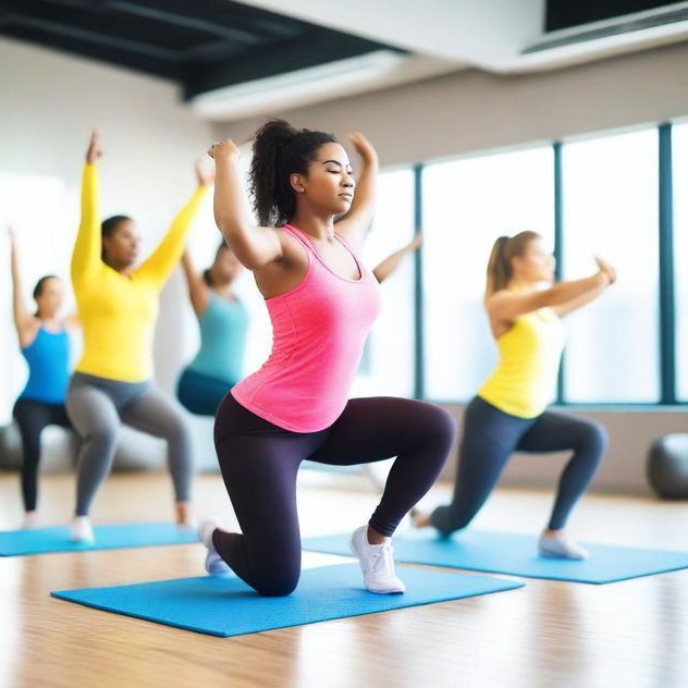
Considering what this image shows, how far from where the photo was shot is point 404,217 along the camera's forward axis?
756cm

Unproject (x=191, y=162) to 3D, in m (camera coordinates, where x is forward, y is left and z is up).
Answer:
(8.27, 1.17, 1.38)

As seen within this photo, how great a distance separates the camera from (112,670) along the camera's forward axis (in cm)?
213

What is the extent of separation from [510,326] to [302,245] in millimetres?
1332

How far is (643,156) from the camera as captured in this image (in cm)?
636

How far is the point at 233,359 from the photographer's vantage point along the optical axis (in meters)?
4.75

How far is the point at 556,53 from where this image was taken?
6.17 meters

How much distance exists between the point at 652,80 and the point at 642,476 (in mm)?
2254

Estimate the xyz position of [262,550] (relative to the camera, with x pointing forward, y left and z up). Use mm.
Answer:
(2752, 206, -524)

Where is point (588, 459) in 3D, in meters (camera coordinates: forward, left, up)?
(3.64, -0.82, -0.39)

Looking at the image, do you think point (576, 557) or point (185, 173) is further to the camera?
point (185, 173)

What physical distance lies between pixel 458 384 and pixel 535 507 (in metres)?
1.85

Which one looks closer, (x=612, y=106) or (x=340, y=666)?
(x=340, y=666)

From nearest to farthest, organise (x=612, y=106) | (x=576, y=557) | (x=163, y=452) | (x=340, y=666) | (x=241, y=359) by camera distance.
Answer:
(x=340, y=666)
(x=576, y=557)
(x=241, y=359)
(x=612, y=106)
(x=163, y=452)

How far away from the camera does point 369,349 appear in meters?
7.76

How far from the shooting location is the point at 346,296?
270 cm

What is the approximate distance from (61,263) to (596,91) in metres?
3.78

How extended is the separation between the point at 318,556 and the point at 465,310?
3.77 m

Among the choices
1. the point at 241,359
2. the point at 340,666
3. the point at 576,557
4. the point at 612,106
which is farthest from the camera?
the point at 612,106

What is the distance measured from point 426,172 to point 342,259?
4.72 metres

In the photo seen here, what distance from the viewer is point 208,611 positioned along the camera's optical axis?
2655 millimetres

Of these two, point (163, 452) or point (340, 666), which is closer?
point (340, 666)

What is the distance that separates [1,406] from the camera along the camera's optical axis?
7430 millimetres
